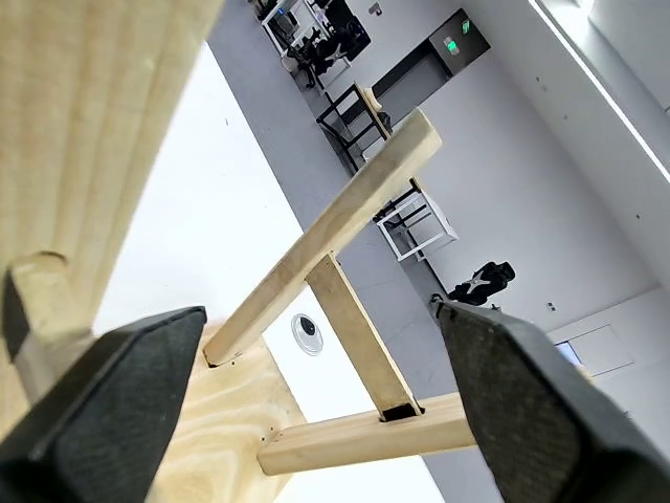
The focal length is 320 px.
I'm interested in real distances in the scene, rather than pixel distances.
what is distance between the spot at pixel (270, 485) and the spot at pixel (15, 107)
~26.3 cm
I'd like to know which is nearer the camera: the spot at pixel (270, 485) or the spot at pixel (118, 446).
The spot at pixel (118, 446)
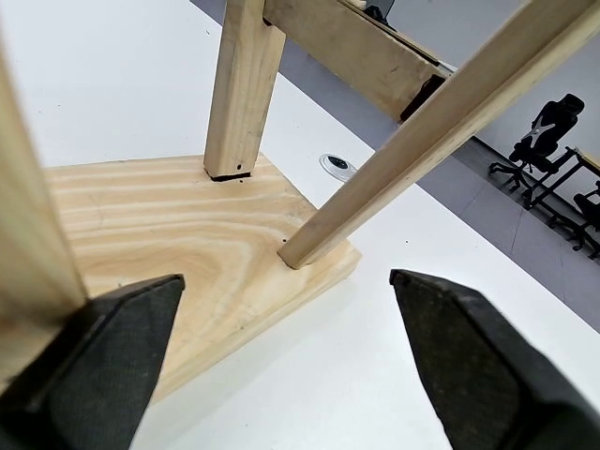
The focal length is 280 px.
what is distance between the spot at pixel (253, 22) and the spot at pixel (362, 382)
~21.5 cm
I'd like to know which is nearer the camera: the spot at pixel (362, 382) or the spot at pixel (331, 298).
The spot at pixel (362, 382)
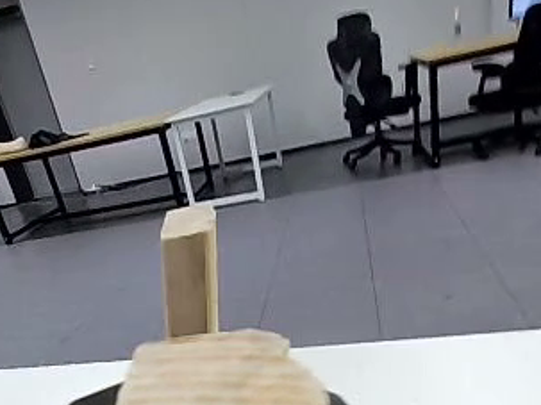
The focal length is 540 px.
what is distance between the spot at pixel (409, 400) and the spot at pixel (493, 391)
~5.8 cm
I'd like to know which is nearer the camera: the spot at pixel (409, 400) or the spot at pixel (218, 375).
The spot at pixel (218, 375)
